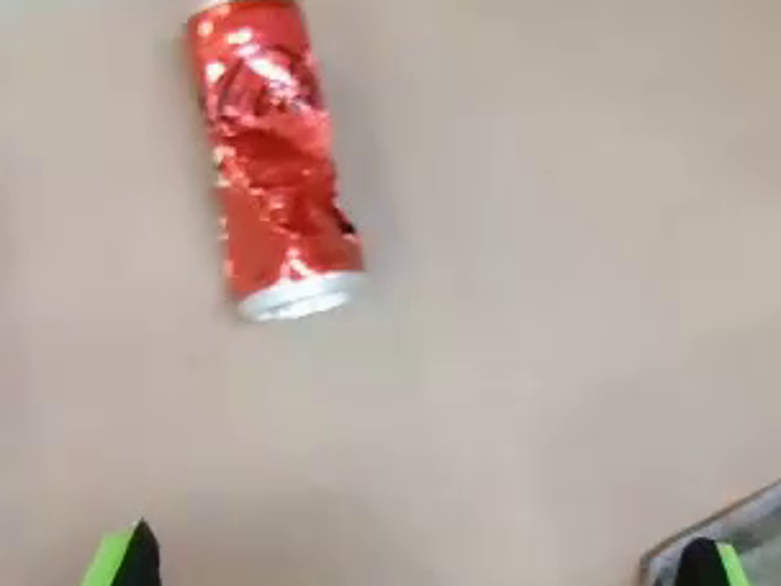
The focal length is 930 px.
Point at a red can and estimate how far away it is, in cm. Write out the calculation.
Location: (291, 242)
Edges: (215, 163), (329, 143)
Span in the image = sqrt((329 - 215)^2 + (163 - 143)^2) = 116 px
Physical span: about 4.6 cm
Depth = focal length * physical span / span in the image = 930 * 4.6 / 116 = 36.9 cm
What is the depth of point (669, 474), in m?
0.412
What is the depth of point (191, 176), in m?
0.396
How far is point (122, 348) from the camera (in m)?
0.384
